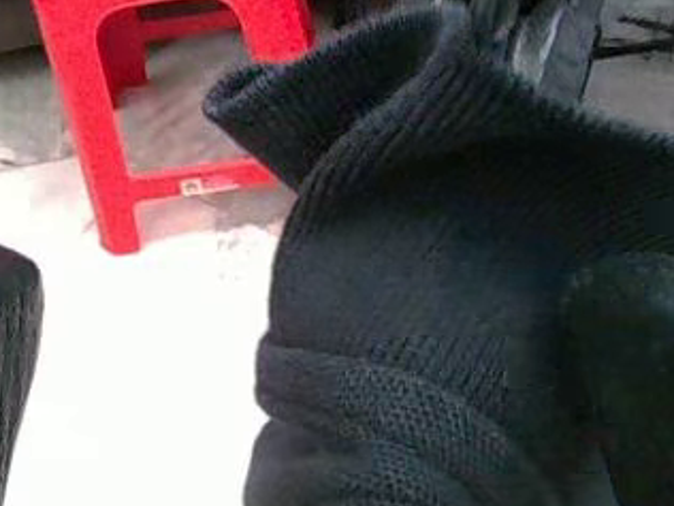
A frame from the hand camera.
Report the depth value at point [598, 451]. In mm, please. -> 100 mm
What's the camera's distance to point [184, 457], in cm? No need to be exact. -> 95 cm
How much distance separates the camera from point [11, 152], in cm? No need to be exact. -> 121 cm
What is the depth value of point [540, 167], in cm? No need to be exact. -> 10 cm
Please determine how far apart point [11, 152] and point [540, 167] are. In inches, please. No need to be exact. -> 48 in
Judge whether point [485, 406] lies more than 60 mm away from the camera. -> yes
